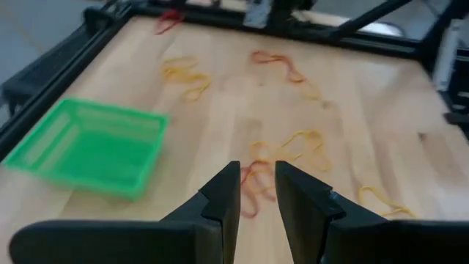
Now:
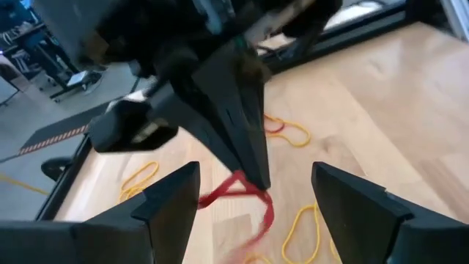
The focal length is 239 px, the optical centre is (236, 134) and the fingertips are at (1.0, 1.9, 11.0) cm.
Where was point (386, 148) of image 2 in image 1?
[361, 124]
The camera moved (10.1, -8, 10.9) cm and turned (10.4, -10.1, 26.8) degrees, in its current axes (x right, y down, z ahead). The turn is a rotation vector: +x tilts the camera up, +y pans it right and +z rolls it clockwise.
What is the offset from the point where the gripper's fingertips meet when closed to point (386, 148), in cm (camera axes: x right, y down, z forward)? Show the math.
Match in image 1: (361, 124)
Lens distortion: small
Corrected for the turn = (361, 124) rotated by (-10.4, 10.1, -26.8) degrees = (407, 96)
Parallax in y = 96 - 148 = -52 px
Pixels from centre = 96 - 134 = -38 px
Depth = (focal length * move down - pixels from centre * move ahead) / parallax = (239 * (-8) - (-38) * 10.9) / (-52) = (-1912 - (-414.2)) / (-52) = -1497.8 / (-52) = 28.8 cm
Right of the camera: about 18.3 cm
Down from the camera: about 1.7 cm
Offset = (right, down, depth) - fingertips = (18.3, 1.7, 28.8) - (1.0, 1.9, 11.0) = (17.3, -0.2, 17.8) cm
Between the fingers? no
